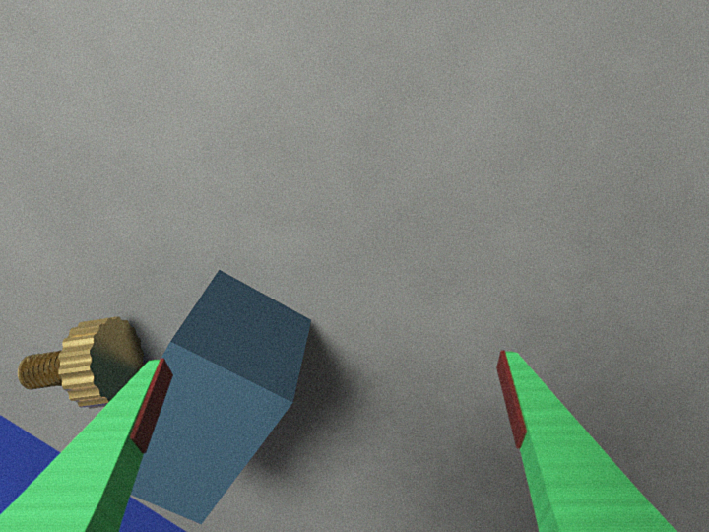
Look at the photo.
1. Which one's nearer, the spot at pixel (317, 524) or the bolt @ (88, 363)?
The bolt @ (88, 363).
2. Find the real distance, not the image one, between the spot at pixel (449, 388) and the block @ (221, 395).
About 0.143 meters.
3. depth from camera for the block @ (221, 395)
About 0.210 meters.
4. which of the spot at pixel (395, 114) and the spot at pixel (53, 267) does the camera see from farther away
The spot at pixel (53, 267).
